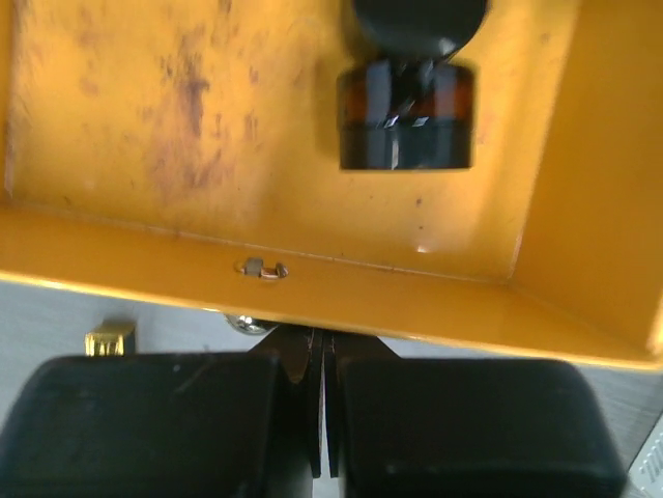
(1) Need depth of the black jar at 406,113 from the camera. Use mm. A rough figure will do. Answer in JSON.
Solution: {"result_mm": 128}
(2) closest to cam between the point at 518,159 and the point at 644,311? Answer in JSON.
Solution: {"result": "point at 644,311"}
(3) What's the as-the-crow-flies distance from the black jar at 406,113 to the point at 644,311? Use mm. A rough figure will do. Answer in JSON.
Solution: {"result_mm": 88}
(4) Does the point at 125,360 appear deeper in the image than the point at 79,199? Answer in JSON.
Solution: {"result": false}
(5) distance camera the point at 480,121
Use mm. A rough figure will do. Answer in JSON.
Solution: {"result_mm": 159}
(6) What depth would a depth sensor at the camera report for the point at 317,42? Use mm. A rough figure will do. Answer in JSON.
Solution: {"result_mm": 150}
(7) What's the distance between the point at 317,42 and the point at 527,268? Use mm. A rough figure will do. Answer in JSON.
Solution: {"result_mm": 120}
